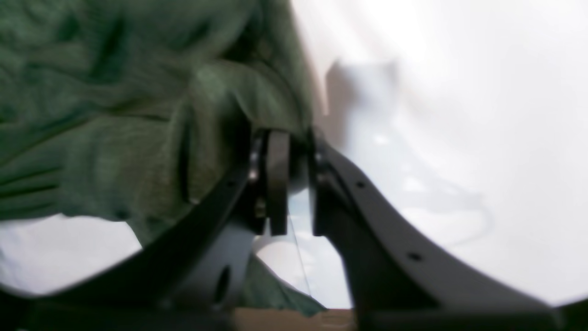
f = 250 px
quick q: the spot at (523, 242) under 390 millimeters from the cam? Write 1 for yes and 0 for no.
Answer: 1
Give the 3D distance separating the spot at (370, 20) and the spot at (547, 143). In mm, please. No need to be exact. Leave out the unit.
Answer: 121
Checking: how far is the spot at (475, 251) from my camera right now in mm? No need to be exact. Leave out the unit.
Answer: 179
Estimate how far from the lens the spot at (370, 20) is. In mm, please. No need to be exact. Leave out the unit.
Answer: 123
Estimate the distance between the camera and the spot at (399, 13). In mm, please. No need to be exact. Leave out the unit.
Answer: 120
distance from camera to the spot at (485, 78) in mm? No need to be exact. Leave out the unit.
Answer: 128
